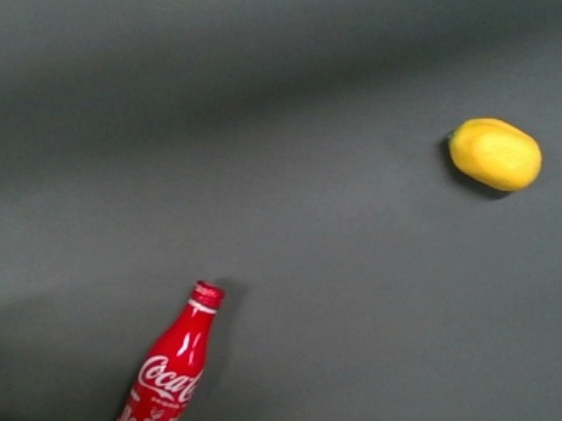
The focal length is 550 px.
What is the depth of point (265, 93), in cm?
50.5
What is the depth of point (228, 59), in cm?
50.2
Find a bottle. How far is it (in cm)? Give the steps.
Location: (171, 371)
Endpoints: (140, 368), (192, 393)
Apparent size = √((192 − 140)² + (393 − 368)²) = 58 px
Physical size ≈ 5.1 cm
Depth = focal length × physical size / apparent size = 550 × 5.1 / 58 = 48.4 cm
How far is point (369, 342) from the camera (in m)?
0.525
